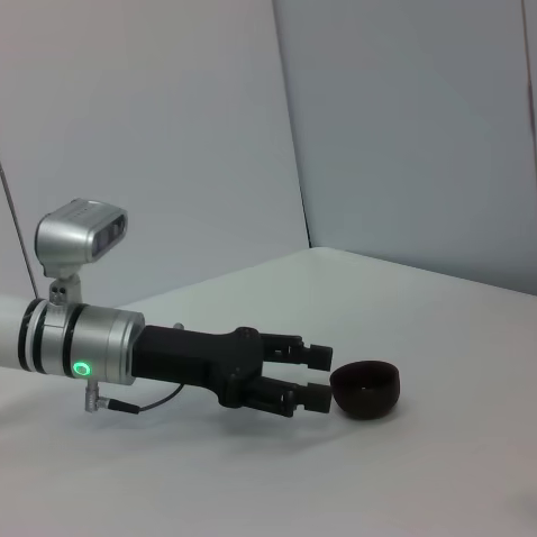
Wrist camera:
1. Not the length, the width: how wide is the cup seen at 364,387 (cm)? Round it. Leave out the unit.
5
